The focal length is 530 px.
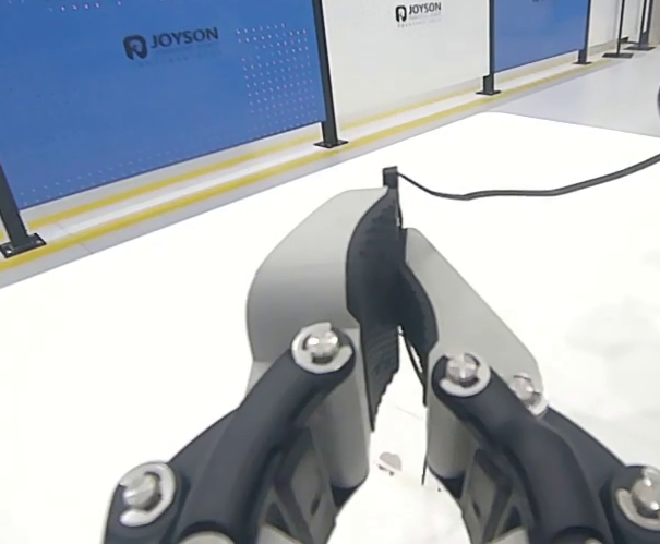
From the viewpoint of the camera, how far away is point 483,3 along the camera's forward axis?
289.8 centimetres

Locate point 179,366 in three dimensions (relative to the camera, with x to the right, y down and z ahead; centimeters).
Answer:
(-9.4, 6.0, 34.3)

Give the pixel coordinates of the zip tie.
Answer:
(528, 193)

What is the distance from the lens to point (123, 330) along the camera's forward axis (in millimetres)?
386

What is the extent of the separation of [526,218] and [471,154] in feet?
0.64

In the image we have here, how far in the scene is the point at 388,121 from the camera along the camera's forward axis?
111.66 inches

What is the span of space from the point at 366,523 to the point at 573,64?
14.000 feet

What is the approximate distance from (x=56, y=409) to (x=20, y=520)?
0.07 metres

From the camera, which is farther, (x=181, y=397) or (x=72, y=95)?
(x=72, y=95)

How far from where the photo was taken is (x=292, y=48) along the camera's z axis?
92.14 inches

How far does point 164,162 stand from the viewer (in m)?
2.17

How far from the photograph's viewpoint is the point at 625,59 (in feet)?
12.01

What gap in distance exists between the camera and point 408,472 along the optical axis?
0.813 ft

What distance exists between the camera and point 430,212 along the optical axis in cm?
50.1

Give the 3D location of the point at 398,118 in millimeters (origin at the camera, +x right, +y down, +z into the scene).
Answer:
(384, -862, 2854)

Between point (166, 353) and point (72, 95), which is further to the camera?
point (72, 95)

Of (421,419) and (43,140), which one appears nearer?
(421,419)

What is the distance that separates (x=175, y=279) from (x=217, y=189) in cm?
187.1
